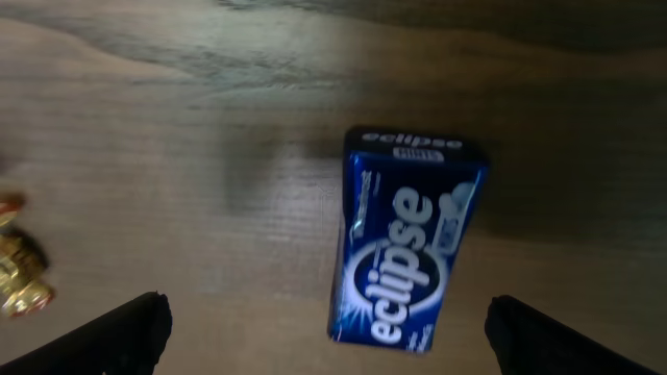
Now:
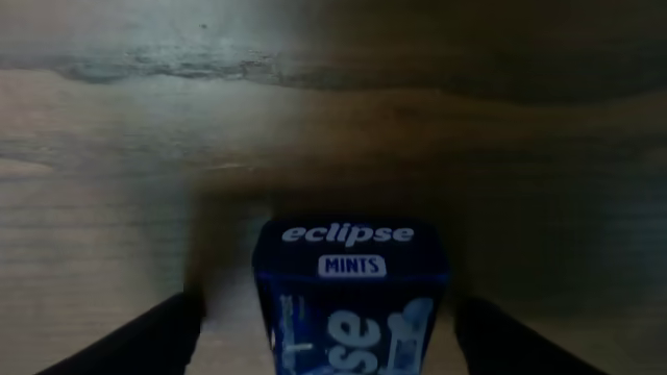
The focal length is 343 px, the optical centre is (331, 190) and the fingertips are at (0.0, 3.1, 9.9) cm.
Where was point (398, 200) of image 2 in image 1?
[452, 125]
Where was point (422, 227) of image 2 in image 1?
[468, 141]
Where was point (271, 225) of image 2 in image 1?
[353, 128]
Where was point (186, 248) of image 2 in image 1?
[277, 151]
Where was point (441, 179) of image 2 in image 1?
[489, 110]
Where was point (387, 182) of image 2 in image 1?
[445, 109]
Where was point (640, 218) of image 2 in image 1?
[649, 155]
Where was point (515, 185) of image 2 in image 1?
[548, 119]
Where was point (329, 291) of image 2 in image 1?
[400, 170]
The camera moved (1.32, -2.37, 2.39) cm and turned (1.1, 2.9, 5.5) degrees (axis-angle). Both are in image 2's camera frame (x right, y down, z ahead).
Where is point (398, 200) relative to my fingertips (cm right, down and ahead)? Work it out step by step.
Same point in image 1: (452, 125)
Lens distortion: small
Without the rotation = (452, 125) rotated by (-1.1, -2.9, -5.5) degrees = (426, 123)
Disparity in y = 123 - 200 = -77 px
Pixels from centre = 123 - 190 = -67 px
Depth = (focal length * move down - pixels from centre * move ahead) / disparity = (343 * (-2.37) - (-67) * 2.39) / (-77) = (-812.91 - (-160.13)) / (-77) = -652.78 / (-77) = 8.5 cm
Right of the camera = (x - centre x) * depth / focal length = (398 - 331) * 8.5 / 343 = 1.7 cm
Down from the camera = (y - centre y) * depth / focal length = (200 - 190) * 8.5 / 343 = 0.2 cm
From the fingertips = (right, down, depth) - fingertips = (1.7, 0.2, 8.5) - (0.0, 3.1, 9.9) = (1.7, -2.9, -1.4) cm
Between the fingers? no
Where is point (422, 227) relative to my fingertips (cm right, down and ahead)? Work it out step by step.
Same point in image 1: (468, 141)
Lens distortion: small
Without the rotation = (468, 141) rotated by (-1.1, -2.9, -5.5) degrees = (443, 137)
Disparity in y = 137 - 227 = -90 px
Pixels from centre = 137 - 190 = -53 px
Depth = (focal length * move down - pixels from centre * move ahead) / disparity = (343 * (-2.37) - (-53) * 2.39) / (-90) = (-812.91 - (-126.67)) / (-90) = -686.24 / (-90) = 7.6 cm
Right of the camera = (x - centre x) * depth / focal length = (422 - 331) * 7.6 / 343 = 2.0 cm
Down from the camera = (y - centre y) * depth / focal length = (227 - 190) * 7.6 / 343 = 0.8 cm
From the fingertips = (right, down, depth) - fingertips = (2.0, 0.8, 7.6) - (0.0, 3.1, 9.9) = (2.0, -2.3, -2.3) cm
Between the fingers? no
